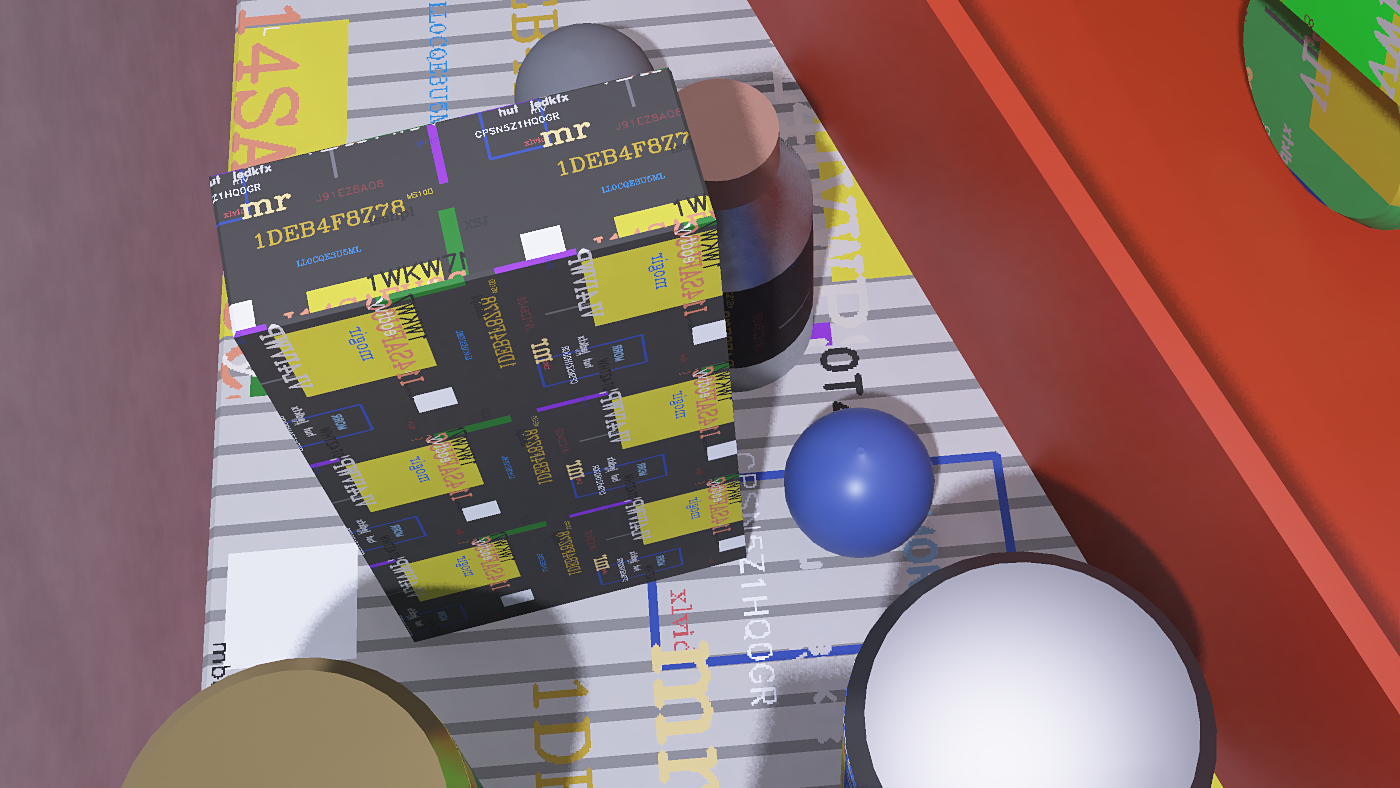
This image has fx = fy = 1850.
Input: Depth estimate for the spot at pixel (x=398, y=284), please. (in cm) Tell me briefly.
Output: Approximately 34.5 centimetres.
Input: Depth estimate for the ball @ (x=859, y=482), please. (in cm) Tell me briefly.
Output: Approximately 47.0 centimetres.
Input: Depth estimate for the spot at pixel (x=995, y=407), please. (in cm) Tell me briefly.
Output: Approximately 51.8 centimetres.
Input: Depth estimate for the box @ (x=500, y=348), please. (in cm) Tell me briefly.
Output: Approximately 37.0 centimetres.
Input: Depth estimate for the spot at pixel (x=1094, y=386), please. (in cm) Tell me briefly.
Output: Approximately 43.6 centimetres.
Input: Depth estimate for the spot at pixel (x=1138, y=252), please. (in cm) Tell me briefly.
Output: Approximately 53.6 centimetres.
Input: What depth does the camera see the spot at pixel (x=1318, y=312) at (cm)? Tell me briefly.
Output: That's 52.4 centimetres.
